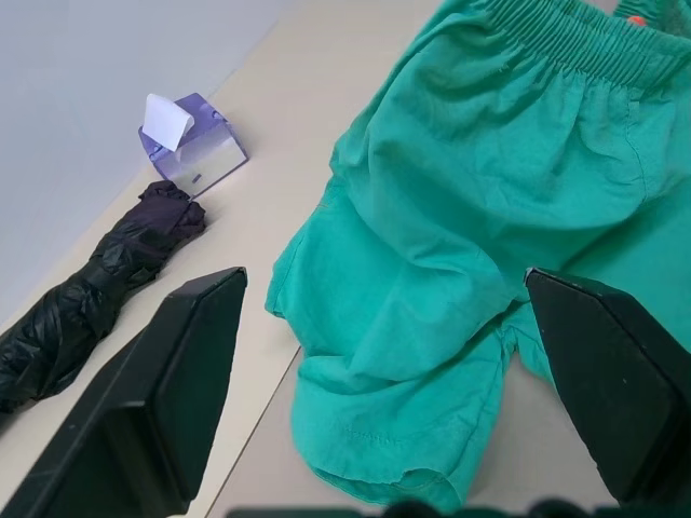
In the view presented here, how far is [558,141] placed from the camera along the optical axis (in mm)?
184

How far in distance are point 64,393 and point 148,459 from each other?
39.2cm

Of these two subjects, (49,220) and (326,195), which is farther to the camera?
(49,220)

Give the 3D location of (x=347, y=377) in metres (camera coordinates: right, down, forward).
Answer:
(0.001, 0.065, 0.235)

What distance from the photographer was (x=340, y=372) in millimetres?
238

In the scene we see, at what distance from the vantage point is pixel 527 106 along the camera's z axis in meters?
0.187

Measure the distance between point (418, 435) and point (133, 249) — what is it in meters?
0.317

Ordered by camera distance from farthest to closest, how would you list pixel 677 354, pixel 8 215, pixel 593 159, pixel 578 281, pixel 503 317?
pixel 8 215 → pixel 503 317 → pixel 593 159 → pixel 578 281 → pixel 677 354

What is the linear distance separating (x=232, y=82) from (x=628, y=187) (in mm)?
614

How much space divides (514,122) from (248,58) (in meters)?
0.622

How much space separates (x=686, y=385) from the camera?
60 millimetres

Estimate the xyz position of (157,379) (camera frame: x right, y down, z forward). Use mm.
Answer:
(-28, 17, 62)

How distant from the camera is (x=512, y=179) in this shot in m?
0.194

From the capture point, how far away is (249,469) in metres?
0.265

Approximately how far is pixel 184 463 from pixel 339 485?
0.181m

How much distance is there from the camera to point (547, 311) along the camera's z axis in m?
0.094

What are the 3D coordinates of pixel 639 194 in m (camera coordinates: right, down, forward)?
(0.129, -0.029, 0.183)

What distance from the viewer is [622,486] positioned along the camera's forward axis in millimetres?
69

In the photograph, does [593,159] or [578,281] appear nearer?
[578,281]

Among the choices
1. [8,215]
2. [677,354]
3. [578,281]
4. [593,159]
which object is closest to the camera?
[677,354]

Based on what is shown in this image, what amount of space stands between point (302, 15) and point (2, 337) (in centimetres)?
65.5

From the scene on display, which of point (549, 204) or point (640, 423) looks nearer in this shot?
point (640, 423)

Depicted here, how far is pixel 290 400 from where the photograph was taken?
28.4 cm
